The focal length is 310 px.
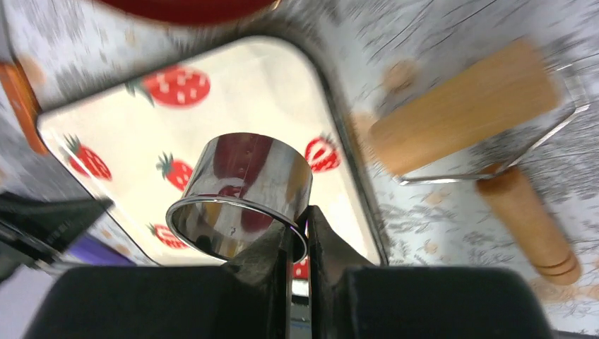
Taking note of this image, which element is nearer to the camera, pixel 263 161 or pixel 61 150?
pixel 263 161

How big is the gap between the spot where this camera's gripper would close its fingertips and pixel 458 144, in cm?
9.9

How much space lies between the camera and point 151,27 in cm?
23.0

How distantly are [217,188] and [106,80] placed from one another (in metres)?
0.234

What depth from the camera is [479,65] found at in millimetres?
160

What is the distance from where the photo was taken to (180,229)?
14.5 centimetres

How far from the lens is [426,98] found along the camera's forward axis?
6.73 inches

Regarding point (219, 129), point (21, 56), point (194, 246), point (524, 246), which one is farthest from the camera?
point (21, 56)

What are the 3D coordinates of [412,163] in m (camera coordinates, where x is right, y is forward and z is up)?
(0.068, 0.190, 0.006)

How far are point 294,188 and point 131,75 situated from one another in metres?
0.218

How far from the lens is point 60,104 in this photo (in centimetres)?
32.2

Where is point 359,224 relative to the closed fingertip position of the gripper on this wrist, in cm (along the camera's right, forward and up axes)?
(5.5, 13.8, -3.0)

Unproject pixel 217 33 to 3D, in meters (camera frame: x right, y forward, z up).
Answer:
(-0.060, 0.215, 0.099)

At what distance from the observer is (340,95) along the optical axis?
0.216 metres

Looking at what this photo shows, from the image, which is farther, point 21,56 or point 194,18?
point 21,56

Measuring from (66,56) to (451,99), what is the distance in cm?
32.3

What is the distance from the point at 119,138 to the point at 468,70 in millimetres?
325

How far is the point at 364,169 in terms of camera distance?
0.819 ft

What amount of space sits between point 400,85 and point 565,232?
172 mm

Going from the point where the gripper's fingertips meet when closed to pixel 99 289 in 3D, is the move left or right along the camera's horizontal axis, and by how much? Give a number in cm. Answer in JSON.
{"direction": "left", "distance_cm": 2.1}

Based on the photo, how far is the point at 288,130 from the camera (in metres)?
0.245

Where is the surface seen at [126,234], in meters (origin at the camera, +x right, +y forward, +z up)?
(-0.266, 0.457, -0.093)

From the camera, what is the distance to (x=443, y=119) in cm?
16.7

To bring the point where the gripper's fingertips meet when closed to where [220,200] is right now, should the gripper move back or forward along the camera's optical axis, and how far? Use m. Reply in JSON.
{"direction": "back", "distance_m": 0.031}

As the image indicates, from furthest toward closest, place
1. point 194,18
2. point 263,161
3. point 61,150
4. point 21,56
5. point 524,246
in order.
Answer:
1. point 61,150
2. point 21,56
3. point 524,246
4. point 194,18
5. point 263,161

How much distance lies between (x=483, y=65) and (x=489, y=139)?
0.207 feet

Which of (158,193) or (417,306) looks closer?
(417,306)
